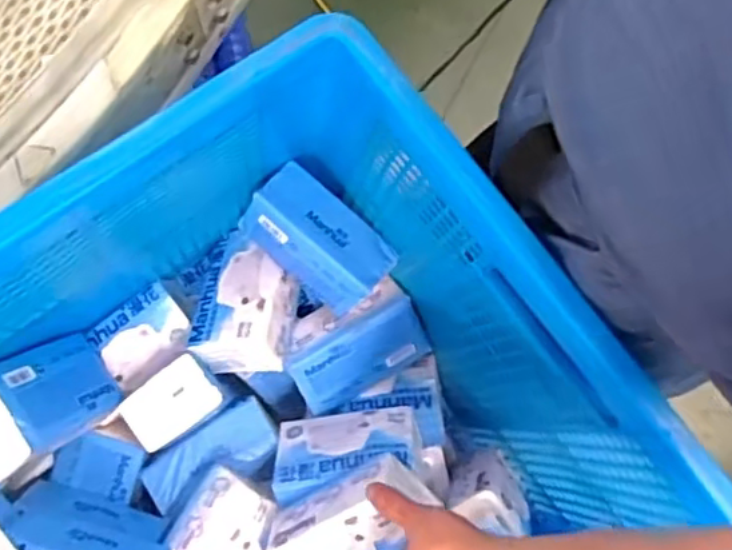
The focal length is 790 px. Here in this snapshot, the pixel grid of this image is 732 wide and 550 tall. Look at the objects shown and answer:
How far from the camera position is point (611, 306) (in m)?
0.518

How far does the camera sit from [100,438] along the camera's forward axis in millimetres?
788

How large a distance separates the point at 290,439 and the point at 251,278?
6.55 inches

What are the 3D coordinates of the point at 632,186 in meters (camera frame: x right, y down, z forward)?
(0.137, -0.046, 0.416)

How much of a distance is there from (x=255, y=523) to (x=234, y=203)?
304 millimetres

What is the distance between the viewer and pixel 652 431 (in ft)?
1.770

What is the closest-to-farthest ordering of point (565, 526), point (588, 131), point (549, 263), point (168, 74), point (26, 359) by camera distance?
point (588, 131) → point (549, 263) → point (168, 74) → point (26, 359) → point (565, 526)

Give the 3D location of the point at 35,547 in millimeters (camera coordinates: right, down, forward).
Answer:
(-283, 234, 672)

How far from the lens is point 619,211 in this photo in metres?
0.440

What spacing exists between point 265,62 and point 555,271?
23.9 centimetres

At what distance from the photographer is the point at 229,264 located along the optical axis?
0.794 meters

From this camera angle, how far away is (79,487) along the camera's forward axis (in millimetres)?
790

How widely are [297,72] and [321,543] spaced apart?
41.5cm

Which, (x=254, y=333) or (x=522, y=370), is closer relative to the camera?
(x=522, y=370)

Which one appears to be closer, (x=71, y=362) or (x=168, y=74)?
(x=168, y=74)

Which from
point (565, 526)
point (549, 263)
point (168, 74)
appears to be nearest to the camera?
point (549, 263)

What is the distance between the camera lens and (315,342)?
0.785 m

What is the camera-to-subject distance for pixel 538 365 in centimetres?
62.8

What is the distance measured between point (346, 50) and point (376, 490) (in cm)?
34.8

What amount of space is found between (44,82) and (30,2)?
0.363 feet

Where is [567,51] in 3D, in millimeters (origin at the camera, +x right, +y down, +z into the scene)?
(111, -125, 443)

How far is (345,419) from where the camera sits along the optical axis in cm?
79.6

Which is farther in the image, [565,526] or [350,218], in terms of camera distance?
[565,526]
